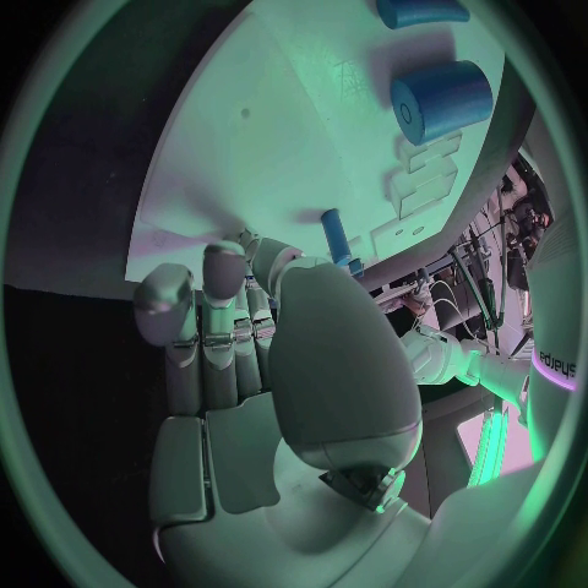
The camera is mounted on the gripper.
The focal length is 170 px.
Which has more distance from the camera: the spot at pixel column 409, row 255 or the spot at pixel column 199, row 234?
spot at pixel column 409, row 255

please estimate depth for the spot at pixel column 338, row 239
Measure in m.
0.124

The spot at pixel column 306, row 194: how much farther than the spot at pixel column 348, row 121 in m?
0.048

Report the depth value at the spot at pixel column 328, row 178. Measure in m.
0.112

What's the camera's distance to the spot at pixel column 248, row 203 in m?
0.114

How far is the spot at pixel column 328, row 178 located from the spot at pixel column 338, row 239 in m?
0.039

